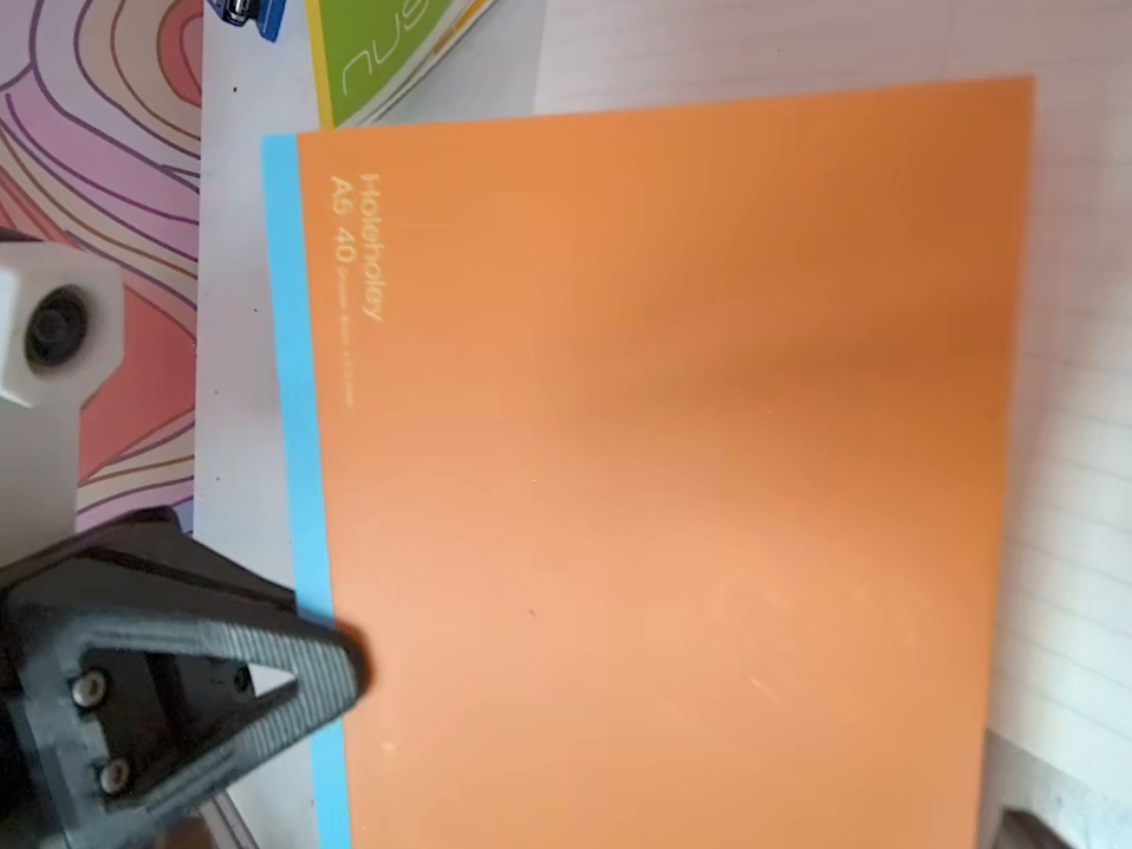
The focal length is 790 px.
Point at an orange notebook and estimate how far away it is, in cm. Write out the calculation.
Pixel: (649, 342)
Edges: (357, 634), (997, 597)
Size in the image = sqrt((997 - 357)^2 + (634 - 597)^2) = 641 px
Physical size: about 13.9 cm
Depth = focal length * physical size / size in the image = 790 * 13.9 / 641 = 17.1 cm
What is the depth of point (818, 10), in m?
0.19
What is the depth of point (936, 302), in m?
0.14
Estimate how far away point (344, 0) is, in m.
0.36
